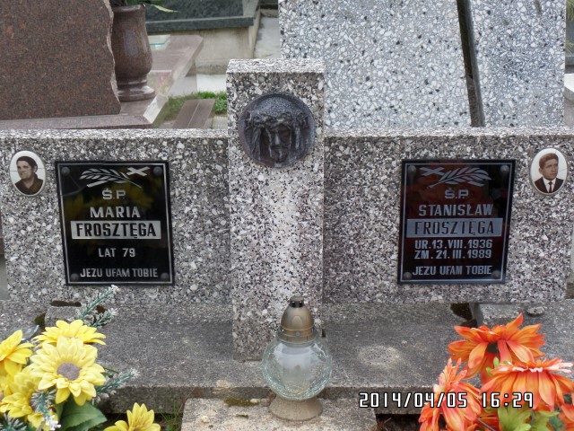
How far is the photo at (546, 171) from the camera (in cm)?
231.5
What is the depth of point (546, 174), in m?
2.310
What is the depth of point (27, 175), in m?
2.301
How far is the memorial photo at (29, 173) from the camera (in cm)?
230.6
